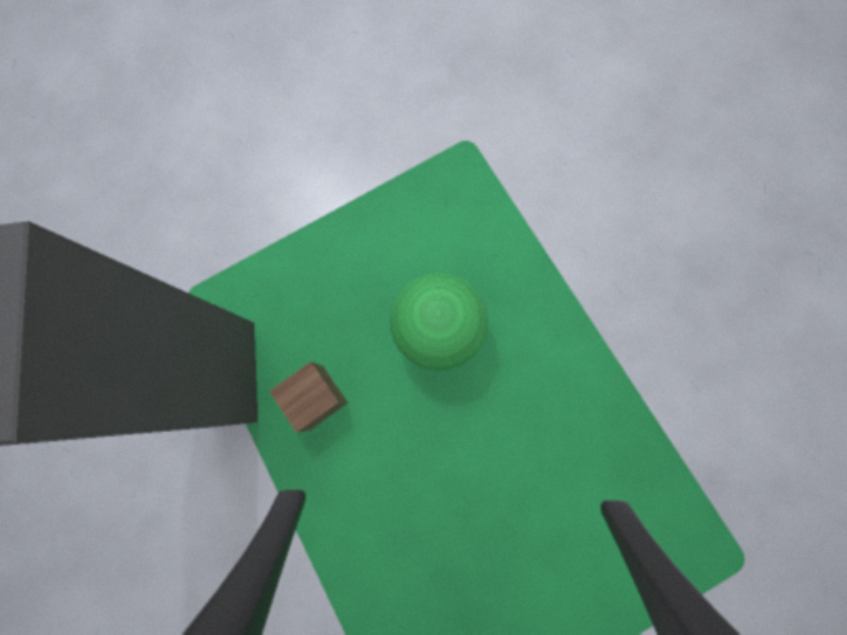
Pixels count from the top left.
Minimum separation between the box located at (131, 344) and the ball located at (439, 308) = 91 millimeters
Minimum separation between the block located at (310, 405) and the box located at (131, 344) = 18 millimeters
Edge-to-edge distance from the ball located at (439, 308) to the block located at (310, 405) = 45 millimeters
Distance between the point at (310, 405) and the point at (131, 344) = 107 millimeters
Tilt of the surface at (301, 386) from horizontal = 0°
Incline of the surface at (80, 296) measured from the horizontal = 90°
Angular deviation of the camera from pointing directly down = 11°
